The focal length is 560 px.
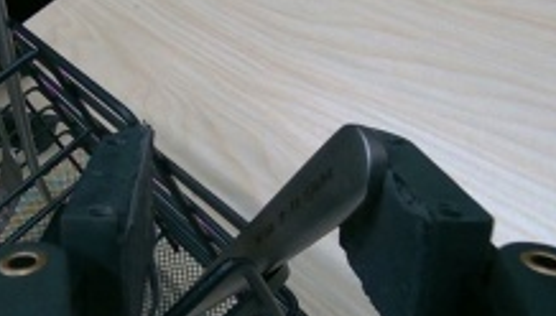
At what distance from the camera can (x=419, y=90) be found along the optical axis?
31.1cm

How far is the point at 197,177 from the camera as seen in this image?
305mm

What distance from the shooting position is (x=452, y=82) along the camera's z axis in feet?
1.01

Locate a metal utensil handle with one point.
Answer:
(312,197)

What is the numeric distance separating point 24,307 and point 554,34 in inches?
12.64

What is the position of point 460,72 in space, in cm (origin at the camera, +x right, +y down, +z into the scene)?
(9.6, -4.6, 31.2)

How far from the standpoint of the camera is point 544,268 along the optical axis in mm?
73

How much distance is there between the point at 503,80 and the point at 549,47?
32 millimetres

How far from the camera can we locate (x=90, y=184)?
0.258 ft

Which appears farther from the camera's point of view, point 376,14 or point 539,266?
point 376,14

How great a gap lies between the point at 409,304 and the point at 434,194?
0.01 metres

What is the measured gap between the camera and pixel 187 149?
0.32 metres

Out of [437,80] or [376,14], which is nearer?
[437,80]

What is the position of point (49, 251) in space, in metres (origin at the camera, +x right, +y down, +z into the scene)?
(-0.029, 0.012, 0.068)

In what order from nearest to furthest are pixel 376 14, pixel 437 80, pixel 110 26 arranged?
1. pixel 437 80
2. pixel 376 14
3. pixel 110 26

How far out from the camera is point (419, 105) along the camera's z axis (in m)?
0.30

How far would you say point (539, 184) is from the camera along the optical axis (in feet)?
0.86

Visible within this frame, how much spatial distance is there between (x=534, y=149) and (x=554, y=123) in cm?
1.8
